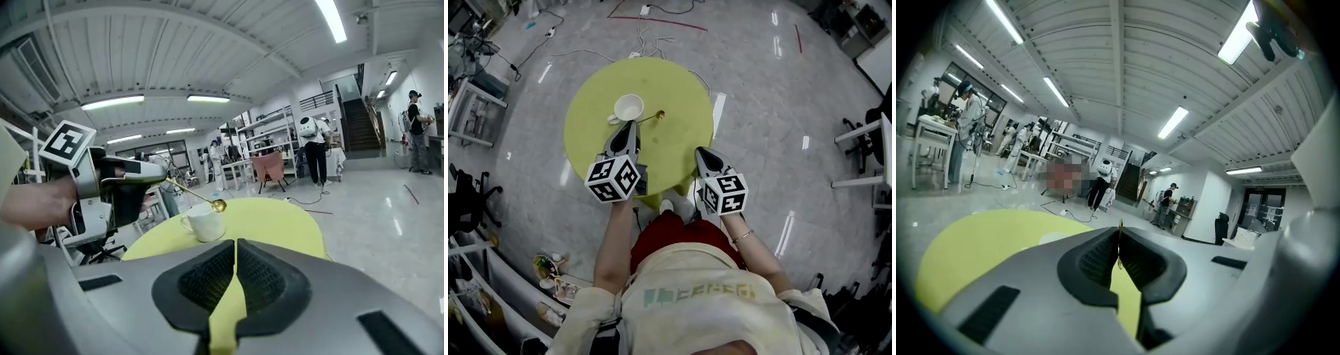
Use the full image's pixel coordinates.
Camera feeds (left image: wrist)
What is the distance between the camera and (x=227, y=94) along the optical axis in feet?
12.35

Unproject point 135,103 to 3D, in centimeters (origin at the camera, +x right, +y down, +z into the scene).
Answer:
(-239.5, -197.4, 296.3)

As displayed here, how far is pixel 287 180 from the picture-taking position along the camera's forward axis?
341.7cm

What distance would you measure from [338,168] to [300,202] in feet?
4.17

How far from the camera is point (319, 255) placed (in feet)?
0.64

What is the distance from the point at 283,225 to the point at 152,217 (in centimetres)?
372.2

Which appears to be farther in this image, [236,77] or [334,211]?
[236,77]

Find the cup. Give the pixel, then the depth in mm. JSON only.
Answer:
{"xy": [205, 223], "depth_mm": 328}

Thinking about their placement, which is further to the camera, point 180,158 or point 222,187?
point 180,158

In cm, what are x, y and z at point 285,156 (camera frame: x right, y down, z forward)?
(192.4, -64.9, 358.5)

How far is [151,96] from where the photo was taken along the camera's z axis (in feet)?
8.47

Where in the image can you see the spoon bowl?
(218, 206)

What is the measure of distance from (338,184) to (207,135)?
5477 mm

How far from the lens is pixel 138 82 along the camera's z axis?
2.22m

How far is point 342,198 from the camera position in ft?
5.05

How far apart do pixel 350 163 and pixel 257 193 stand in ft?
9.36

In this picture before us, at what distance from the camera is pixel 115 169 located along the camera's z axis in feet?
0.58

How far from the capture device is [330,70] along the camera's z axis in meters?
2.12

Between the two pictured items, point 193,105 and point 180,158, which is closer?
point 193,105
